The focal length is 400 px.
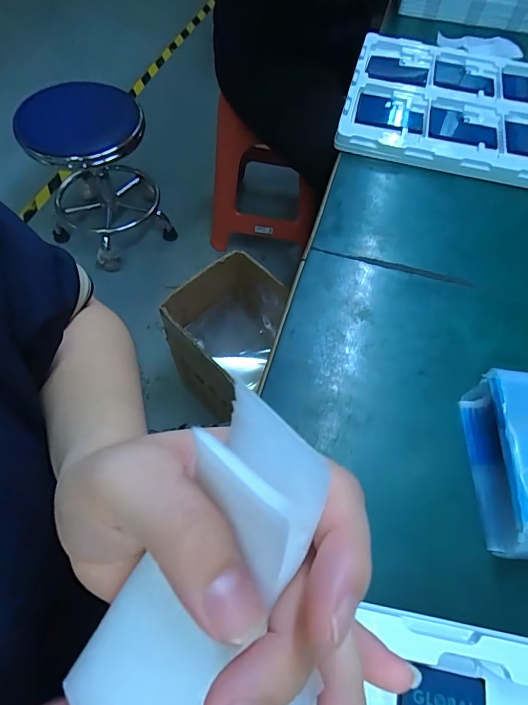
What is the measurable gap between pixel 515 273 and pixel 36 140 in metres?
1.060

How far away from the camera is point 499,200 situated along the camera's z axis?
0.459m

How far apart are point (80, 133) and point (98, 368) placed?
38.83 inches

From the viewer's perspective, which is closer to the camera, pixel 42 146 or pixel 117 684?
pixel 117 684

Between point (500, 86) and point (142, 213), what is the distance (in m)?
1.026

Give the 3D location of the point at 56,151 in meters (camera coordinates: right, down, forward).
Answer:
(-0.494, -0.483, 0.992)

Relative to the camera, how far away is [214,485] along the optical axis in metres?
0.117

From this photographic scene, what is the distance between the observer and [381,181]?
19.00 inches

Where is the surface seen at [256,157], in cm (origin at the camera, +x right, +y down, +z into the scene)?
(-2.3, -68.8, 140.5)

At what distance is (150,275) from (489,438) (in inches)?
47.94

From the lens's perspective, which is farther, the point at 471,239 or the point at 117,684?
the point at 471,239

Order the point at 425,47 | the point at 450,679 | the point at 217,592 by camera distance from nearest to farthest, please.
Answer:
the point at 217,592 < the point at 450,679 < the point at 425,47

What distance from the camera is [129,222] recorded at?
1.297 m

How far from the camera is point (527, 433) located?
0.287 m

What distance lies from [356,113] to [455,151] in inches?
5.49

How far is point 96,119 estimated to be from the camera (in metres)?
1.029

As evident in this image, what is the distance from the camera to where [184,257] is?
53.15 inches

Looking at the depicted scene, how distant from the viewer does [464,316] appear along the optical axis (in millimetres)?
382

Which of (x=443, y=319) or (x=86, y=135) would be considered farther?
(x=86, y=135)

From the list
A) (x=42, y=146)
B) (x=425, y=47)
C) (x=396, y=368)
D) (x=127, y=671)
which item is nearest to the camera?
(x=127, y=671)

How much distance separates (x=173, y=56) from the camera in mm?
1901

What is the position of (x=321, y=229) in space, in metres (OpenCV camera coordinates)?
(0.065, -0.137, 0.441)

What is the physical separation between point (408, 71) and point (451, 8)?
21.4 cm
